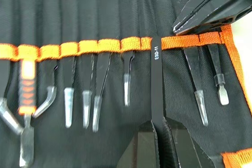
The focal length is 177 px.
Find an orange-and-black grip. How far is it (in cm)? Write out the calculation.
Location: (27, 87)
Endpoints: (26, 115), (28, 60)
Apparent span = √((28 - 26)² + (115 - 60)²) = 55 px
Physical span ≈ 4.1 cm
Distance from the camera = focal length × physical span / apparent span = 177 × 4.1 / 55 = 13.2 cm
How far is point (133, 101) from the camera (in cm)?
12.7
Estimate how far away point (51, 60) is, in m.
0.131
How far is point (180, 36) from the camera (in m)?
0.139
